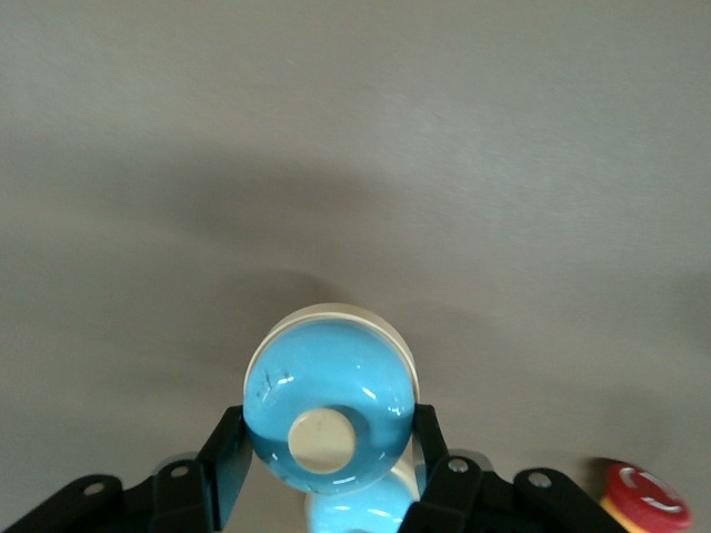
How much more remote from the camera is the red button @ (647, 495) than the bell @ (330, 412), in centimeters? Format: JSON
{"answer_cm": 8.7}
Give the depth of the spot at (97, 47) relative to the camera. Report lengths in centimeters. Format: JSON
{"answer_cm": 20.5}
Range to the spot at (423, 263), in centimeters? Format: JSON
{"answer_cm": 21.9}
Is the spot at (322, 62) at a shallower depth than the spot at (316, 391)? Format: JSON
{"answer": false}
